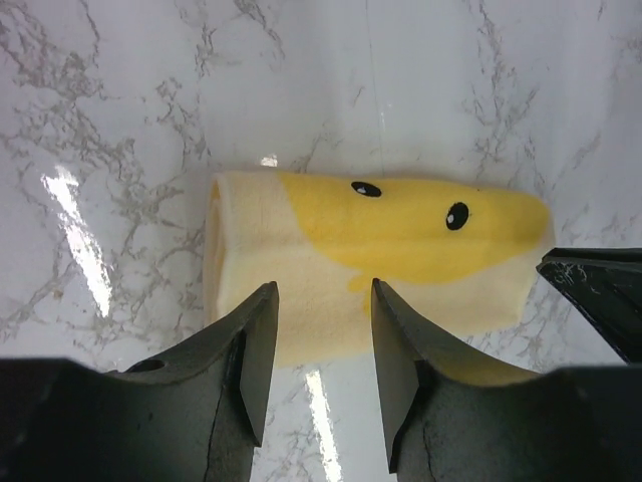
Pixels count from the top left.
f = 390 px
whether the point at (601,378) is farther from the viewer than the point at (178,176)
Write 1 for yes and 0 for no. -> 0
For my depth test, please say which of the point at (172,329) and the point at (580,31) is the farther object. -> Probably the point at (580,31).
Please estimate how far the point at (415,405) lies from the point at (42,349). -> About 21.7cm, straight-line.
How far are the point at (601,378) and the point at (580,31) from each other? -> Close to 35.8cm.
From the camera, how far is the point at (42,349)? -> Maybe 20.9cm.
For this image, is the camera closer to the point at (415,405) or not, when compared with the point at (179,153)? Write 1 for yes and 0 for no. -> 1
